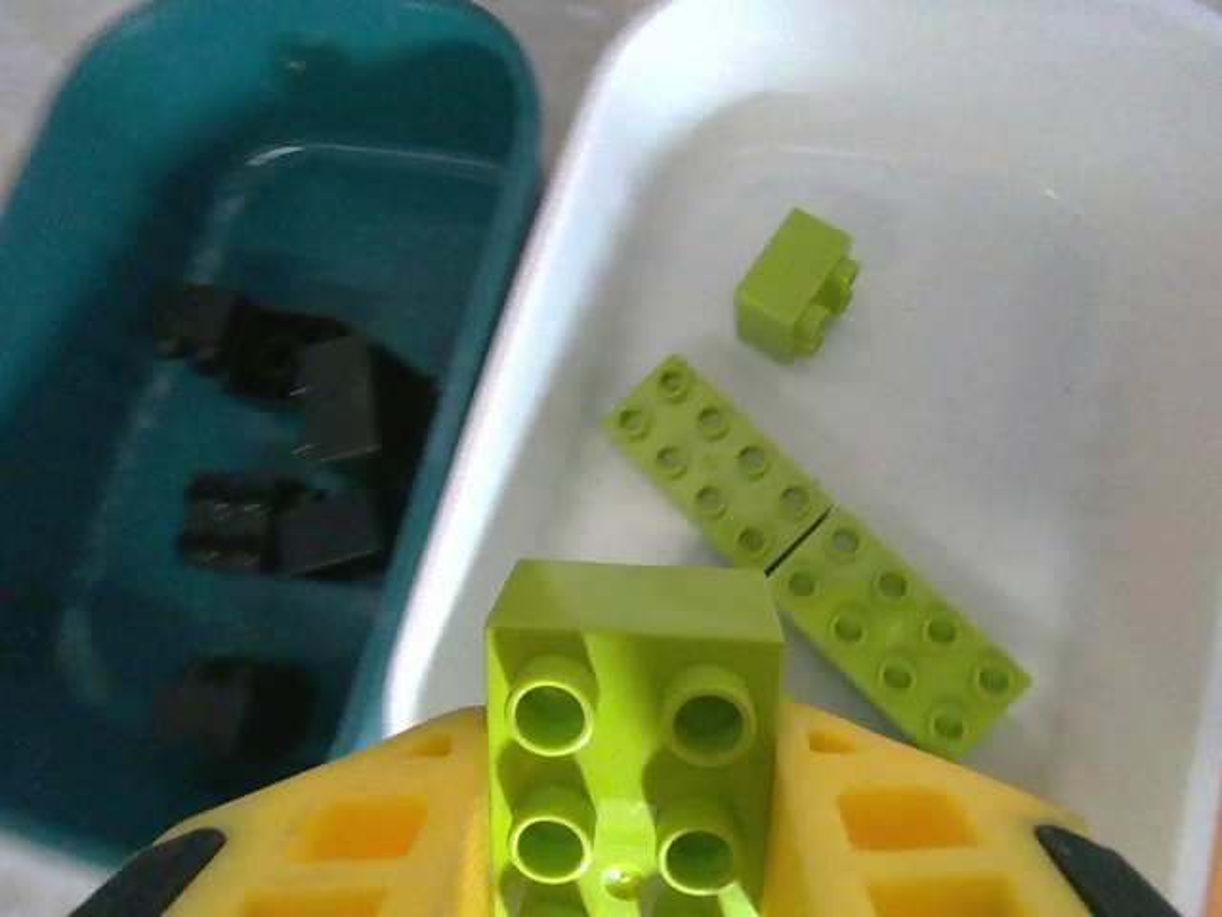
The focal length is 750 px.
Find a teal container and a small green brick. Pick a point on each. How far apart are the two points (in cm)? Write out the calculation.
Teal container: pixel (77, 440), depth ≈ 25.4 cm
Small green brick: pixel (797, 285), depth ≈ 20.7 cm
Difference in the image plane ≈ 23.7 cm
Depth difference = 25.4 - 20.7 = 4.7 cm
Straight-line distance = sqrt(difference in the image plane^2 + depth difference^2) = sqrt(23.7^2 + 4.7^2) = 24.2 cm
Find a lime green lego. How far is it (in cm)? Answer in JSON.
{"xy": [634, 726], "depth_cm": 7.4}
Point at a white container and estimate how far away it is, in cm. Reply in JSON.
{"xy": [993, 344], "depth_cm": 22.2}
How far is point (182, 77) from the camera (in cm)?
25.0
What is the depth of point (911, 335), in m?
0.228
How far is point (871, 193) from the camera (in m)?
0.240
